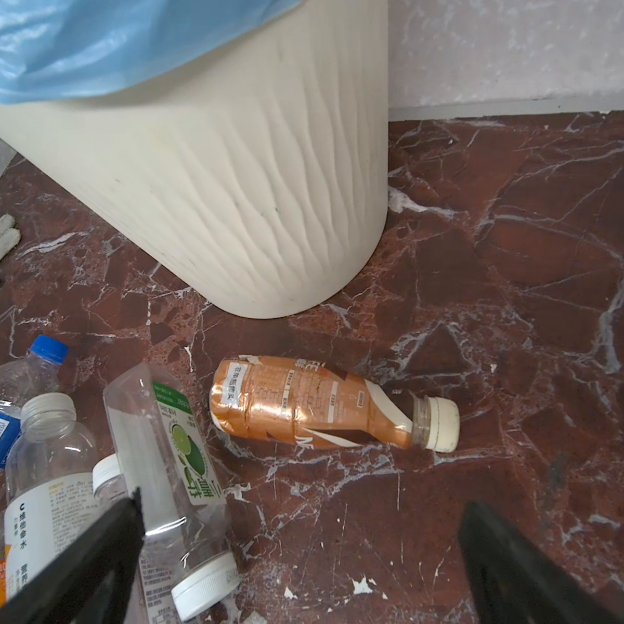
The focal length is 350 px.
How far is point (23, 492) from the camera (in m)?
0.254
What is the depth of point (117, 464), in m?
0.254
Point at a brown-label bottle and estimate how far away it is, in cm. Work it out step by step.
Pixel: (283, 399)
Endpoints: (211, 388), (458, 427)
Span in the image = sqrt((458 - 211)**2 + (427 - 388)**2) = 250 px
Actual span ~ 16.3 cm
Distance from the camera = focal length * actual span / span in the image = 350 * 16.3 / 250 = 22.8 cm
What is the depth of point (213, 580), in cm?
21.2
